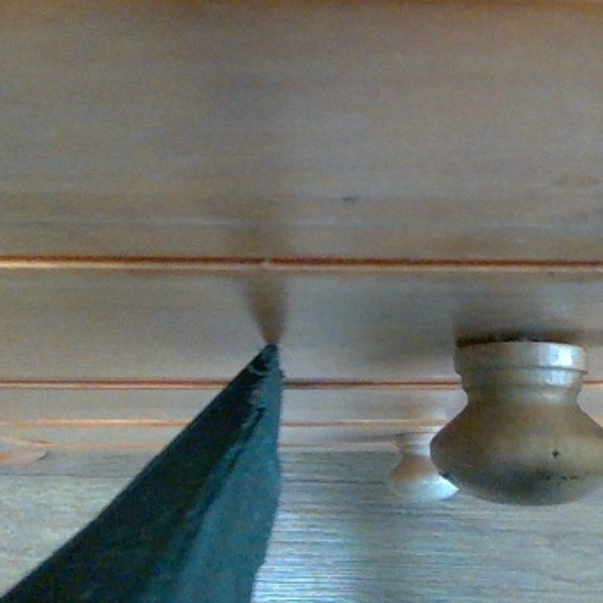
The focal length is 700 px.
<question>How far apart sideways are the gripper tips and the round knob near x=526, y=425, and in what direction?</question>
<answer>Right by 0.4 inches</answer>
